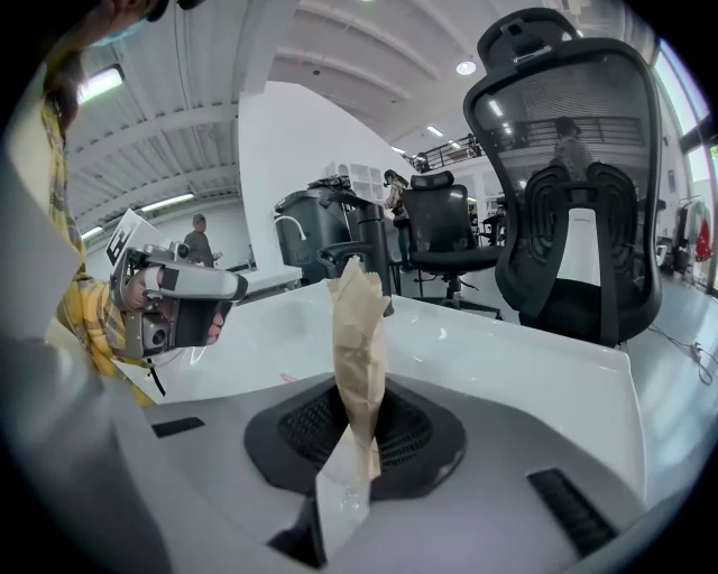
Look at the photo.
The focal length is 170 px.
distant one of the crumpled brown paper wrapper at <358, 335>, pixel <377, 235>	Pixel <377, 235>
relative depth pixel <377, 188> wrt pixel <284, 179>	89.2 cm
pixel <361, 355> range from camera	7.5 cm
